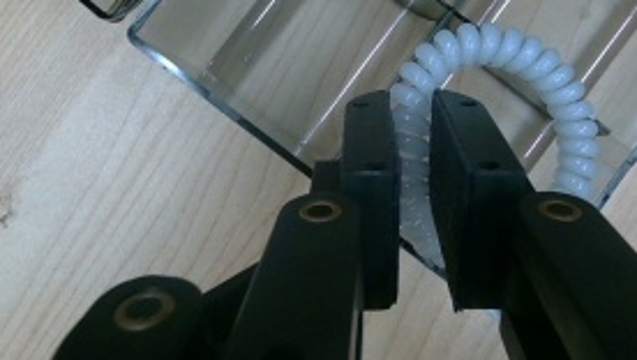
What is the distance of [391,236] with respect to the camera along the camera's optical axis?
8.5cm

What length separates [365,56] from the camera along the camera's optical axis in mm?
167

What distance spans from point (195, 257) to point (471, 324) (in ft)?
0.320

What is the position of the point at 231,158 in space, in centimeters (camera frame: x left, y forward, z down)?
(2.9, 17.4, -0.8)

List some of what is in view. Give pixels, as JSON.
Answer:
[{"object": "white spiral hair tie", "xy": [511, 79]}]

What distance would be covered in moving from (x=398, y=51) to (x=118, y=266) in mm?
119

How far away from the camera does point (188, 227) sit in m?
0.177

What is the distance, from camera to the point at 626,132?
162 mm

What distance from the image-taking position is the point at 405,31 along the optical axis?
165 mm

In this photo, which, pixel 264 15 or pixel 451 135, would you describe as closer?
pixel 451 135

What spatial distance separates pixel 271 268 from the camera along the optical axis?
67 mm

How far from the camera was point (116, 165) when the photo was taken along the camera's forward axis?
17.8 centimetres

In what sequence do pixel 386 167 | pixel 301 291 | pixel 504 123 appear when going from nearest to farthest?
1. pixel 301 291
2. pixel 386 167
3. pixel 504 123

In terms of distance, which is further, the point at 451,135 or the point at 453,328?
the point at 453,328

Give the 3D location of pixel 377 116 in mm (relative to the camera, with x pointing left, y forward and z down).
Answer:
(-12, 103, -13)

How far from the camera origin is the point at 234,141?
174mm

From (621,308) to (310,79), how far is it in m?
0.131

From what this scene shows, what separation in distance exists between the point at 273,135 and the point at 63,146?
0.071 meters
